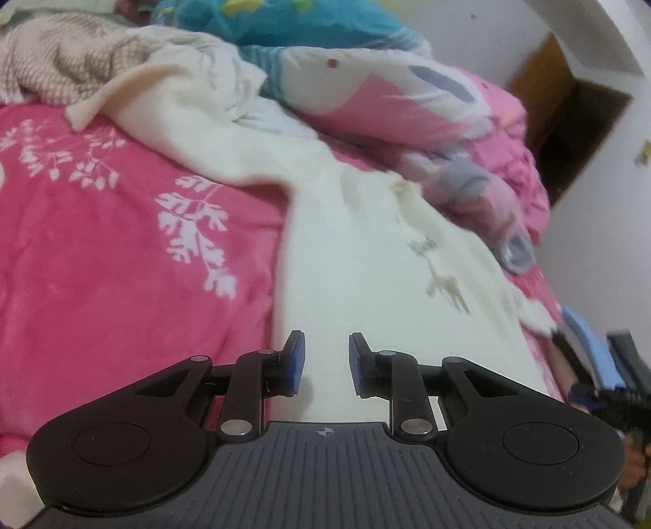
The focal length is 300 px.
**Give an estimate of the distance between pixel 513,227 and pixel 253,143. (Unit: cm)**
About 59.5 centimeters.

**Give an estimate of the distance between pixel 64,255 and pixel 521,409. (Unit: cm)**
About 25.5 centimeters.

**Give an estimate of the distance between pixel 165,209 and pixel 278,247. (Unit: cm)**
About 11.3 centimeters.

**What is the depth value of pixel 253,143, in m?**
Somewhere near 0.389 meters.

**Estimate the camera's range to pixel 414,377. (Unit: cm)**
The camera is 8.6 centimeters from pixel 414,377.

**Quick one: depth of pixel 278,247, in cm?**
Pixel 278,247 sits about 29.0 centimeters away.

